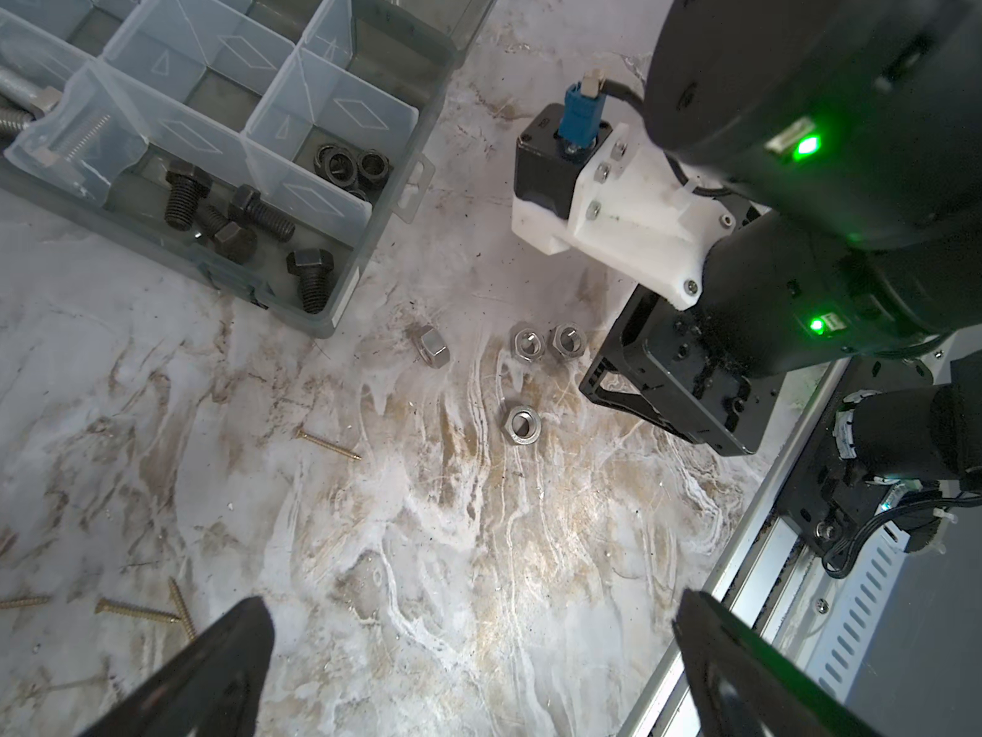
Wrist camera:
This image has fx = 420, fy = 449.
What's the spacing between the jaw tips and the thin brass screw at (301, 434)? 18.8 centimetres.
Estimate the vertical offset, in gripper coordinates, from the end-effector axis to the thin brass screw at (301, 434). Down: 4.9 centimetres.
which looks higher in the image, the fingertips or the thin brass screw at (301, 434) The thin brass screw at (301, 434).
